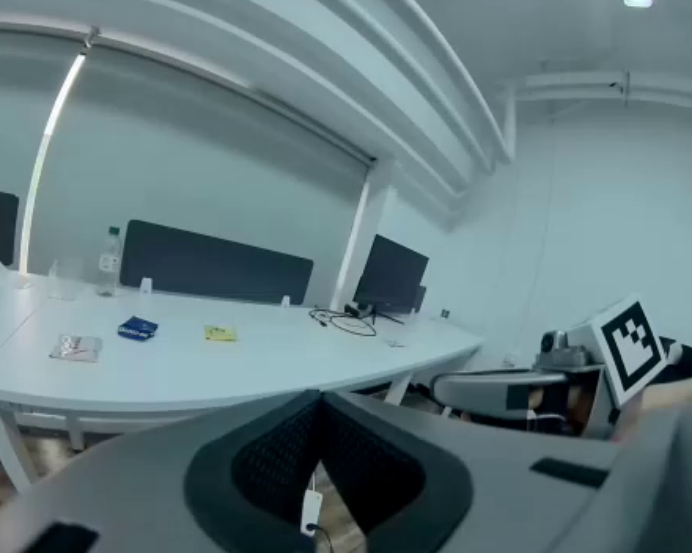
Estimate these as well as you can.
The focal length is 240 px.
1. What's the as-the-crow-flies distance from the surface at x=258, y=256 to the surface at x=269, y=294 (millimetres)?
184 millimetres
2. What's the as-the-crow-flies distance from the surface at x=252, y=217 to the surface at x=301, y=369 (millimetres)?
875 millimetres
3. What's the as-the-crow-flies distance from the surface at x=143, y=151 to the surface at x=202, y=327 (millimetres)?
839 millimetres
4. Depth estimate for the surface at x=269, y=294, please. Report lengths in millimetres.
1021 millimetres
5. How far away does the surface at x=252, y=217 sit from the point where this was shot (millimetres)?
1152 millimetres
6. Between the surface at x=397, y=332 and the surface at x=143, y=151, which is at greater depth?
the surface at x=397, y=332
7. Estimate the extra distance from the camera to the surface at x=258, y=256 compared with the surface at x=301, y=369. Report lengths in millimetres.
358 millimetres
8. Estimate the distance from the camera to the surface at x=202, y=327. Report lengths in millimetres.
604 millimetres
